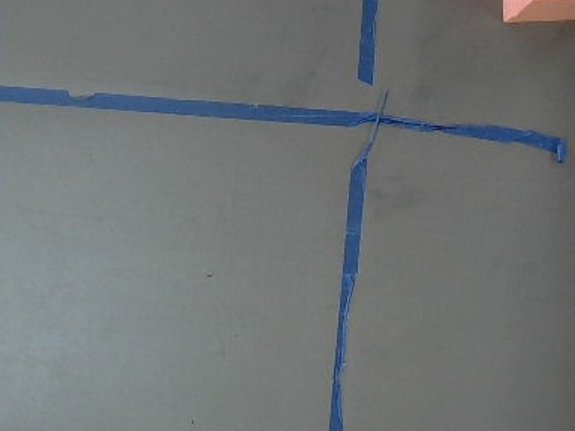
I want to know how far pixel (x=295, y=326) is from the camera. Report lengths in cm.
46.4cm

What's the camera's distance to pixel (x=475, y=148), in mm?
452mm

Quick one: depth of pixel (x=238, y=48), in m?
0.452m

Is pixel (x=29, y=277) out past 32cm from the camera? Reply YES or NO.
YES

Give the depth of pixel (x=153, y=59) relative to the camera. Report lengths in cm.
45.4cm

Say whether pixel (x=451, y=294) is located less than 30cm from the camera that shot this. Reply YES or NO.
NO

